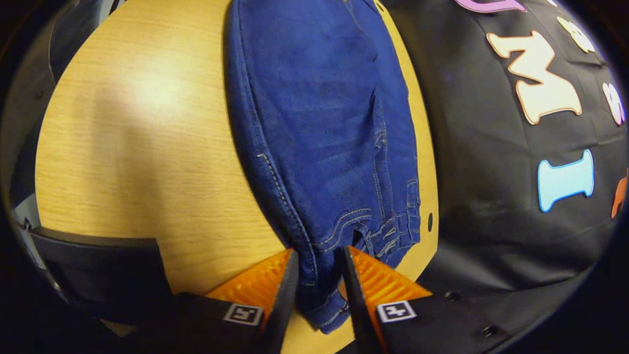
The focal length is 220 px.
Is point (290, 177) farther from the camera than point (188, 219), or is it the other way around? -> point (290, 177)
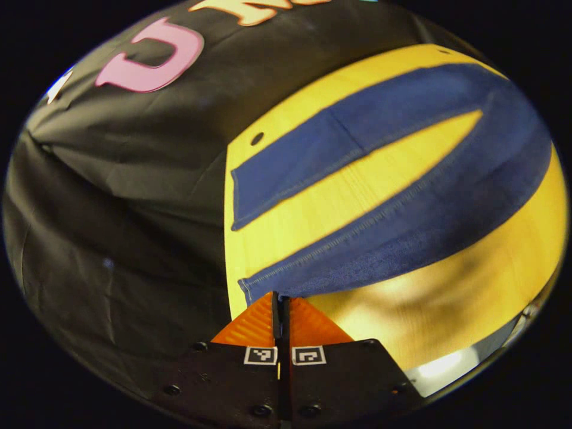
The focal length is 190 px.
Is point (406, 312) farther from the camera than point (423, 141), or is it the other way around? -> point (423, 141)
